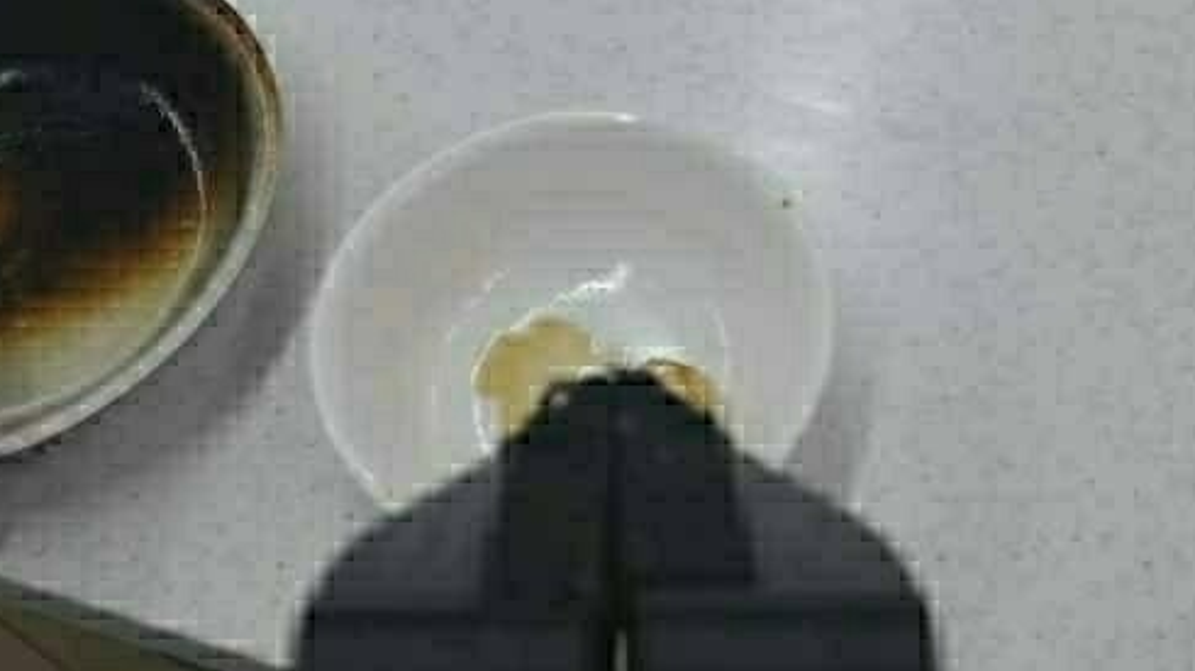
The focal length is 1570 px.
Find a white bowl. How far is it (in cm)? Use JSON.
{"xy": [620, 225], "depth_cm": 46.3}
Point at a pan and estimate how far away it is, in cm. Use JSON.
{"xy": [57, 115], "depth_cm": 51.6}
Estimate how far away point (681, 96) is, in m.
0.500
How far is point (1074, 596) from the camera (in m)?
0.413
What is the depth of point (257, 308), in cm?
47.8
